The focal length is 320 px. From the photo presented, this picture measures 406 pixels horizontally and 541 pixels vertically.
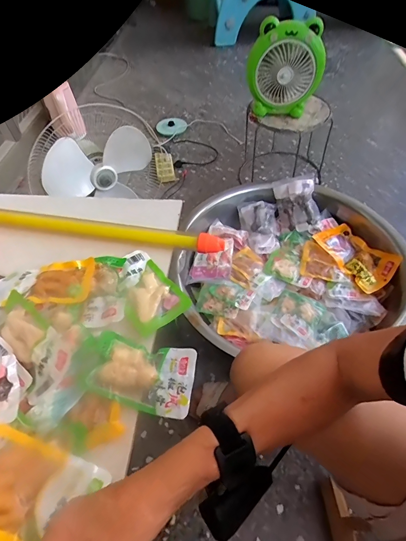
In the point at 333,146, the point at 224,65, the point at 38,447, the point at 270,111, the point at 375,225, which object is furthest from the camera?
the point at 224,65

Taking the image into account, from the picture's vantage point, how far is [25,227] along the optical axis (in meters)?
0.56

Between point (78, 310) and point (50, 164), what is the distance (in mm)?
655

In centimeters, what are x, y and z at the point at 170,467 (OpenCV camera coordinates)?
(-2.6, 15.7, 25.5)

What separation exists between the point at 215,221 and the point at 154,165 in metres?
0.44

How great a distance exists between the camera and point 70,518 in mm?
246

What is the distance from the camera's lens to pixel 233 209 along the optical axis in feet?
3.60

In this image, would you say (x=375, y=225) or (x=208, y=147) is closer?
(x=375, y=225)

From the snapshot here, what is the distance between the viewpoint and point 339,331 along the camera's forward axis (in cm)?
80.9

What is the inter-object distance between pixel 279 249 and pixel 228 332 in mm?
332

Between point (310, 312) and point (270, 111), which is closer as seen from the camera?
point (310, 312)

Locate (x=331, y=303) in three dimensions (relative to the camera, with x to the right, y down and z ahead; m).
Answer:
(0.352, 0.090, 0.879)

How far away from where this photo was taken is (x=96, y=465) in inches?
13.06

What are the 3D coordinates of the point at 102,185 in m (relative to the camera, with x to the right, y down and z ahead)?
(-0.319, -0.270, 1.014)

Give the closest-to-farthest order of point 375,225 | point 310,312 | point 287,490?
1. point 287,490
2. point 310,312
3. point 375,225

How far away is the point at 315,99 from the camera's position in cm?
117.4

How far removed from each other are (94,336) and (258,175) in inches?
46.14

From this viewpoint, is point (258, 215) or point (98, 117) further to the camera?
point (98, 117)

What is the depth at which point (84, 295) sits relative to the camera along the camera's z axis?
440mm

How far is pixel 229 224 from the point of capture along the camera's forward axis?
1098 mm

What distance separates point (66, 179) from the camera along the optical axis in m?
0.96

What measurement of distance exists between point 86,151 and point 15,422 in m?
0.93

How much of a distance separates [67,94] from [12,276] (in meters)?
1.34
